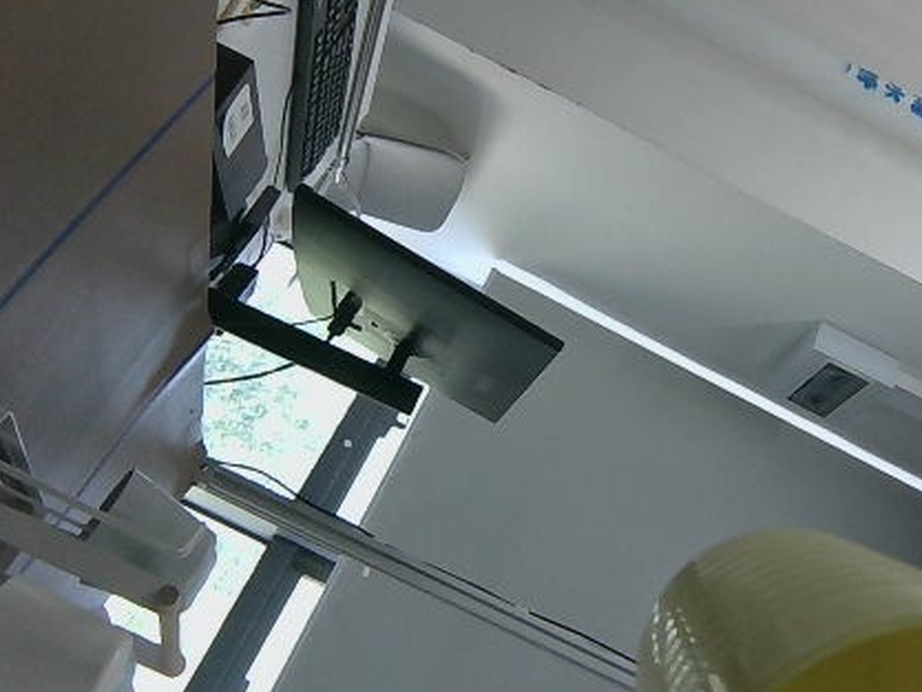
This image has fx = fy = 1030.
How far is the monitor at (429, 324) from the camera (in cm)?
116.0
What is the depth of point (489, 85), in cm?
246.7
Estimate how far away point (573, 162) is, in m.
2.562
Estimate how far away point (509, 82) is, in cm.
243.7
